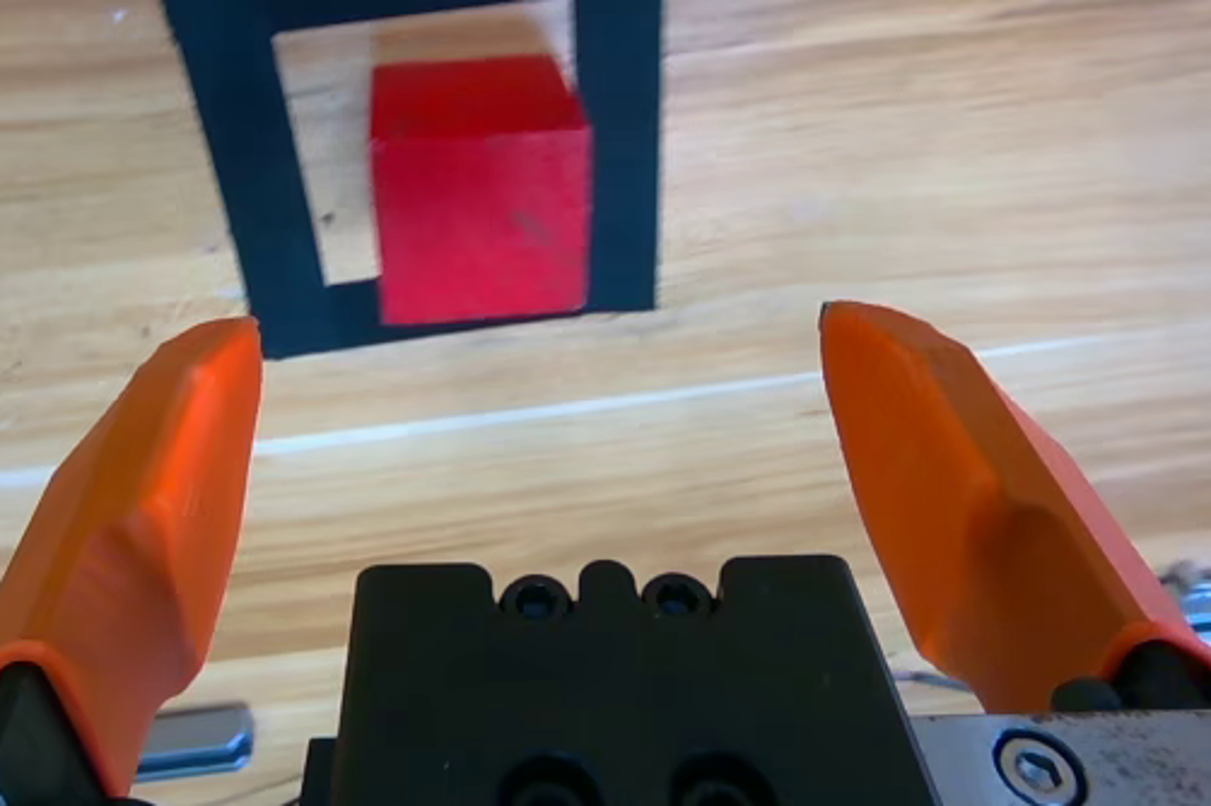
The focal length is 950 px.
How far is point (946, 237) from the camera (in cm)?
23.9
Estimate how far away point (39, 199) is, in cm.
21.2
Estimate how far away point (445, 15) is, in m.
0.197
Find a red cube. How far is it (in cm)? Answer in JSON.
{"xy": [474, 184], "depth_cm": 17.3}
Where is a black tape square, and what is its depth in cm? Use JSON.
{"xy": [227, 66], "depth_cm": 19.9}
